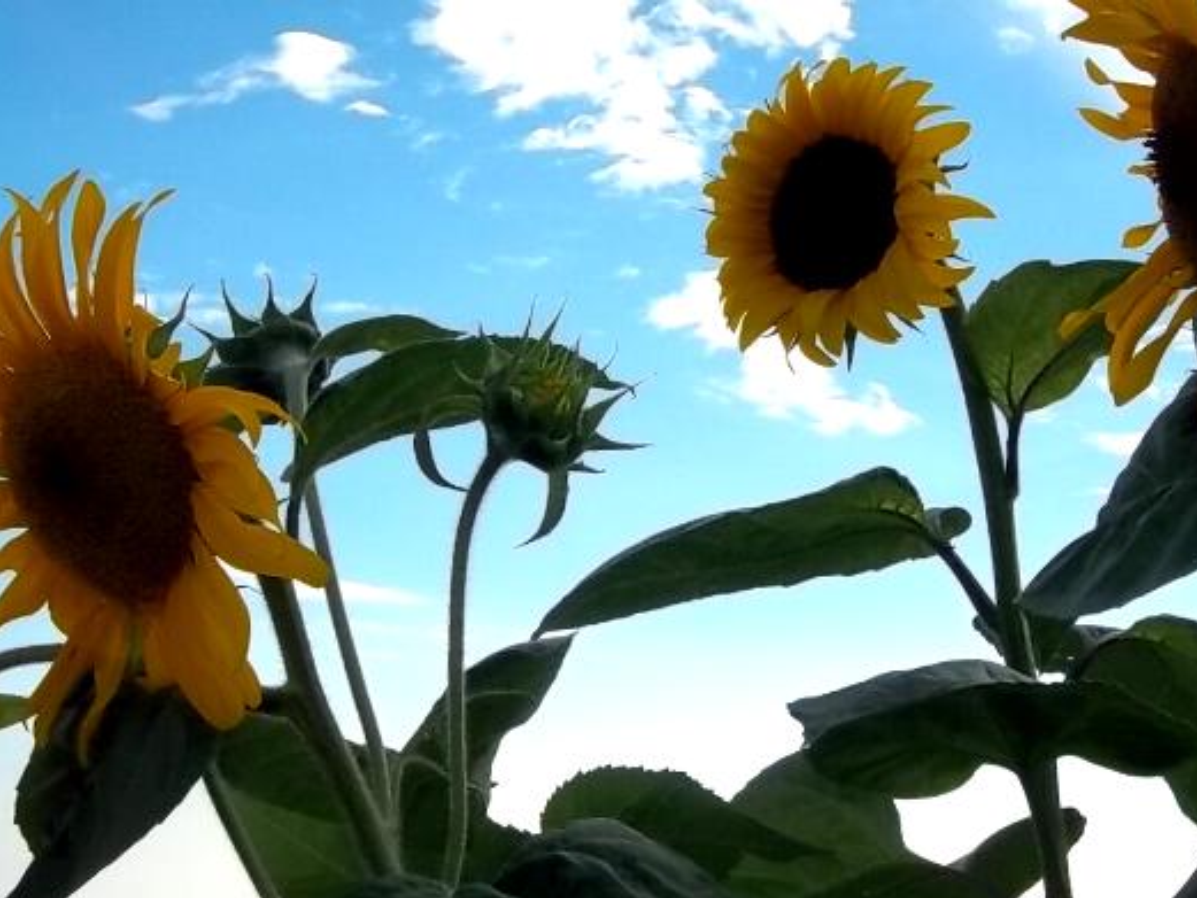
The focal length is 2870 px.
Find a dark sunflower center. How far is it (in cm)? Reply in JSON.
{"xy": [102, 474], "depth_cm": 124.3}
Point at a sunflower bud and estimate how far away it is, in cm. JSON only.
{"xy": [543, 403], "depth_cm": 120.4}
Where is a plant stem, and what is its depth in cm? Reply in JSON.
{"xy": [1023, 664], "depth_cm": 143.0}
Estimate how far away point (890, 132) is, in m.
1.795
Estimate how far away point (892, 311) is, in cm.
165.8
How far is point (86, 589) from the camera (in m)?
1.260
